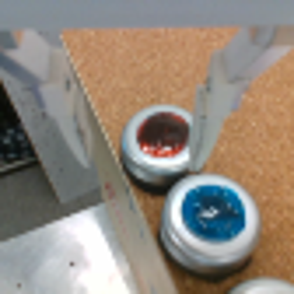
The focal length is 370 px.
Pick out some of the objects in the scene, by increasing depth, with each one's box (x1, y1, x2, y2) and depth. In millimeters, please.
blue silver round container: [161, 175, 259, 276]; 235 mm
blue silver round container: [122, 105, 192, 186]; 274 mm
silver metal plate: [0, 203, 133, 294]; 733 mm
black keyboard: [0, 91, 35, 172]; 1995 mm

